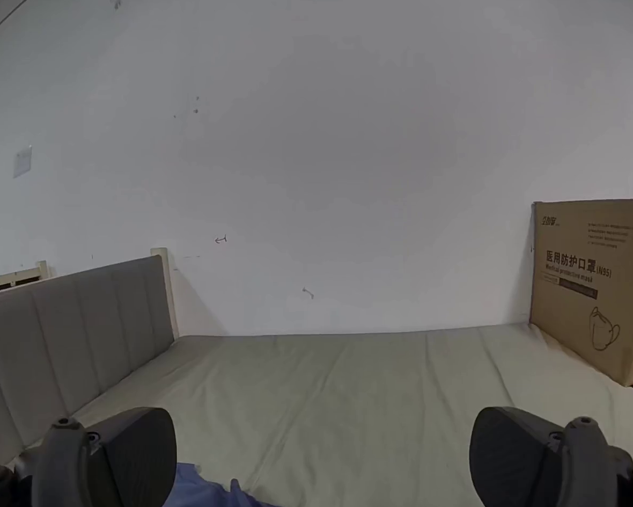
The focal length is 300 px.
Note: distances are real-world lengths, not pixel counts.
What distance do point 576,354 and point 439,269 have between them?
0.596 metres

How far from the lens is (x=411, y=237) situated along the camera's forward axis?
3.593 feet

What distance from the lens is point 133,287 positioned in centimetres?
92.9

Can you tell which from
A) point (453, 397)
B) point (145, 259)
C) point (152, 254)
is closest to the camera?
point (453, 397)

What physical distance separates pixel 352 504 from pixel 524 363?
0.678 meters

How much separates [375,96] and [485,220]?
629mm

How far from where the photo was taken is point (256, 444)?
0.516 metres

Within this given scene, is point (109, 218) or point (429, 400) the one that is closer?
point (429, 400)

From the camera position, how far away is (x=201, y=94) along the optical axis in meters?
1.108

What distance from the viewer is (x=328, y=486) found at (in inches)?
15.84

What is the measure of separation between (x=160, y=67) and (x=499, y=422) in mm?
1569

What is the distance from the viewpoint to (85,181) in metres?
1.199

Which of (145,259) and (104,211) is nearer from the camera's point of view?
(145,259)

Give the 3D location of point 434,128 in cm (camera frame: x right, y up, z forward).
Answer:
(44.2, 47.9, 104.2)

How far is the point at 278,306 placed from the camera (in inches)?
46.01

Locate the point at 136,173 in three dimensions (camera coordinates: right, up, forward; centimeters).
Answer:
(-78.7, 36.2, 116.9)

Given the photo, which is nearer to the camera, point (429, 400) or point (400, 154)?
point (429, 400)

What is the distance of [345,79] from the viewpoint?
1052 millimetres

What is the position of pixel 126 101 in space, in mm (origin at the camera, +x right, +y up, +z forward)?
(-881, 723, 1140)

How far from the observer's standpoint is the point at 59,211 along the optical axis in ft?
4.041

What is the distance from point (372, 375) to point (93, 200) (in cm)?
142.5

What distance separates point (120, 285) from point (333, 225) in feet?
2.533

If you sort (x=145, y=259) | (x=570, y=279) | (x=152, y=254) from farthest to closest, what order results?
1. (x=152, y=254)
2. (x=145, y=259)
3. (x=570, y=279)
